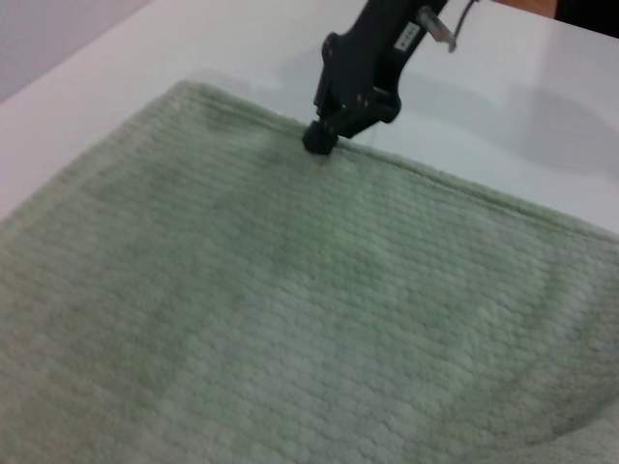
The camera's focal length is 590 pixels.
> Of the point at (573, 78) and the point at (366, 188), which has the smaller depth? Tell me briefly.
Going with the point at (366, 188).
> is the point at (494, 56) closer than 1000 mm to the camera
Yep.
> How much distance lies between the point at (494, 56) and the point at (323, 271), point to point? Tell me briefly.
Close to 351 mm.
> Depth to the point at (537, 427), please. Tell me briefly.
About 303 mm.
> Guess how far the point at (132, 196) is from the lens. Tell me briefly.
368 mm from the camera.
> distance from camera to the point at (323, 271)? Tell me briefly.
Close to 348 mm.
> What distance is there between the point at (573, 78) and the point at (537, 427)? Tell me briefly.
Looks like 390 mm.
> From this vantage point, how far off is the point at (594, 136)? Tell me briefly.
Close to 503 mm.
